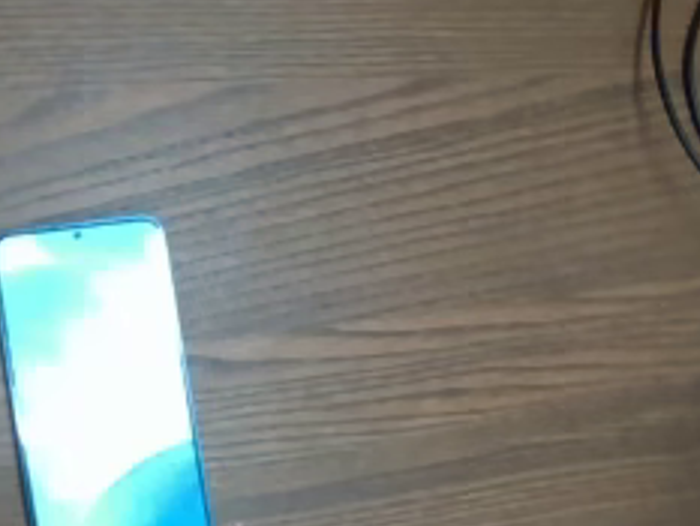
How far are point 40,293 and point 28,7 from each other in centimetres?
13.1

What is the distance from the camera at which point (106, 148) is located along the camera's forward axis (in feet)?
1.436

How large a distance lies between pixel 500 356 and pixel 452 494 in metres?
0.074

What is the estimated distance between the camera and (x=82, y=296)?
415mm

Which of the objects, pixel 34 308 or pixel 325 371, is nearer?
pixel 34 308

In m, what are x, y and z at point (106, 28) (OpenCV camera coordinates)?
(-0.113, -0.108, 0.447)

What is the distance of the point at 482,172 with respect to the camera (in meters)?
0.514

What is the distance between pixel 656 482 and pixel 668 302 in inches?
3.85

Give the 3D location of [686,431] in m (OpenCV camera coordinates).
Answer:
(0.181, 0.092, 0.541)

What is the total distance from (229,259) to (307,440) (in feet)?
0.300

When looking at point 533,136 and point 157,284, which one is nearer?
point 157,284

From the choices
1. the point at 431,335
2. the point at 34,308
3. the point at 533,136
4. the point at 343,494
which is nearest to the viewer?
the point at 34,308

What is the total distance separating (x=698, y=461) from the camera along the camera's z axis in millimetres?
541

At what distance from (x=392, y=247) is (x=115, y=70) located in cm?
15.7

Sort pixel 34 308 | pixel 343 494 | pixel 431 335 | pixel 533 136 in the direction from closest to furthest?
pixel 34 308 < pixel 343 494 < pixel 431 335 < pixel 533 136

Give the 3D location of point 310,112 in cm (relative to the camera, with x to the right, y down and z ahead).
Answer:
(-2.0, -7.3, 48.1)

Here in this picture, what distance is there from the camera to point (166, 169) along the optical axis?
0.447 m

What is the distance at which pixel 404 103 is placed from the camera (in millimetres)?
502

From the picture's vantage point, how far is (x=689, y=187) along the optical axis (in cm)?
56.7

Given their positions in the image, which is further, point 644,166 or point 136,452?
point 644,166

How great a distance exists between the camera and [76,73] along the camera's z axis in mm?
438

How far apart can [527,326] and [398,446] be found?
9.6cm

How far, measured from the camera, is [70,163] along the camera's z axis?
43.0 centimetres
